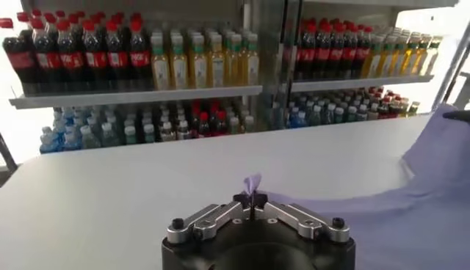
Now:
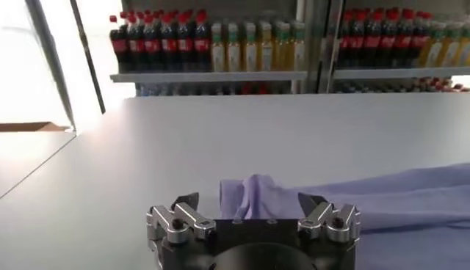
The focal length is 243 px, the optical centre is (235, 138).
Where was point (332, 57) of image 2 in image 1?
[288, 71]
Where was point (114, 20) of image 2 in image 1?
[9, 25]
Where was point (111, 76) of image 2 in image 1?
[12, 101]
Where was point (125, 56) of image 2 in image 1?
[33, 75]
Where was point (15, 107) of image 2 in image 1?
out of view
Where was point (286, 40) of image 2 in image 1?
[239, 52]
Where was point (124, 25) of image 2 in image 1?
[27, 31]
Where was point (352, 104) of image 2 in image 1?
[339, 143]
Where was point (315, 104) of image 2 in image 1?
[300, 147]
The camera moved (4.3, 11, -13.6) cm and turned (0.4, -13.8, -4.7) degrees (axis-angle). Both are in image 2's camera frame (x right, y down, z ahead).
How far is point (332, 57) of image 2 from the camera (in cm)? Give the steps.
Same point in image 1: (288, 71)
Lens distortion: small
With the camera's turn undone = (288, 71) rotated by (-0.4, 13.8, 4.7) degrees = (360, 74)
Disparity in x = 360 − 332 = 28 px
Pixels from centre = 360 − 235 = 125 px
Depth = (focal length × move right − pixels from centre × move ahead) / disparity = (243 × 4.3 − 125 × (-13.6)) / 28 = (1044.9 − (-1700)) / 28 = 2744.9 / 28 = 98.0 cm
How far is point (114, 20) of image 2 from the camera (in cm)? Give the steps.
Same point in image 1: (9, 25)
Lens distortion: small
With the camera's turn undone = (9, 25) rotated by (-0.4, 13.8, 4.7) degrees = (108, 32)
Disparity in y = 32 − 20 = 12 px
Pixels from centre = 32 − 138 = -106 px
Depth = (focal length × move down − pixels from centre × move ahead) / disparity = (243 × 11 − (-106) × (-13.6)) / 12 = (2673 − 1441.6) / 12 = 1231.4 / 12 = 102.6 cm
